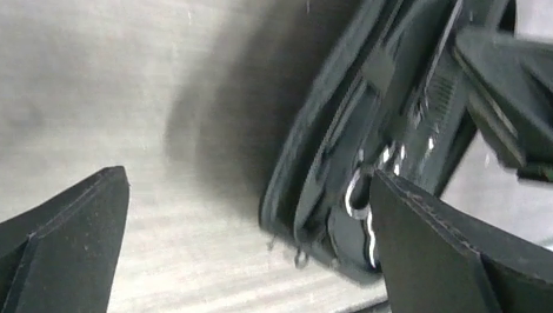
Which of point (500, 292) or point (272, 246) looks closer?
point (500, 292)

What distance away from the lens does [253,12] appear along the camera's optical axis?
20.5 centimetres

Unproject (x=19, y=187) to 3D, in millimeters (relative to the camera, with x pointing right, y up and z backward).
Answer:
(-82, -10, -160)

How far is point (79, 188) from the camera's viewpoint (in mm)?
124

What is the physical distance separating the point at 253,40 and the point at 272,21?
0.01 m

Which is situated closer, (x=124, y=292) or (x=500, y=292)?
(x=500, y=292)

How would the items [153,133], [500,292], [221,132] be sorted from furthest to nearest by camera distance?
1. [221,132]
2. [153,133]
3. [500,292]

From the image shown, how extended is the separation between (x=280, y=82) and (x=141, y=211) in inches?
3.26

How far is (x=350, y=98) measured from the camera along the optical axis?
0.723 feet

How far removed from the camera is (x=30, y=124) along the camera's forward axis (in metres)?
0.16

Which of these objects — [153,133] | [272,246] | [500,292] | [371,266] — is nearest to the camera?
[500,292]

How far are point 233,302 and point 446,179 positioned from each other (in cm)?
16.2

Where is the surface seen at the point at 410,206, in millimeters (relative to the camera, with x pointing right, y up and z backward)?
(30, -11, -116)

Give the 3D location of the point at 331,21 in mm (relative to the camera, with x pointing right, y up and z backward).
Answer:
(26, 64, -239)

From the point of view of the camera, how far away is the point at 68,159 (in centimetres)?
16.9

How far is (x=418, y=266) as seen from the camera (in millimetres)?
110

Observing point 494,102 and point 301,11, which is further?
point 494,102

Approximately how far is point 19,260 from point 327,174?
164 millimetres

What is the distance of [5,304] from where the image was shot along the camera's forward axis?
0.258 feet

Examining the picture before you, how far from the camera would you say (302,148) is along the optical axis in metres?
0.22

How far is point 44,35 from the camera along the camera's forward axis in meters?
0.15

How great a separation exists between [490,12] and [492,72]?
0.04 metres

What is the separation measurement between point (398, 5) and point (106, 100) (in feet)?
0.42
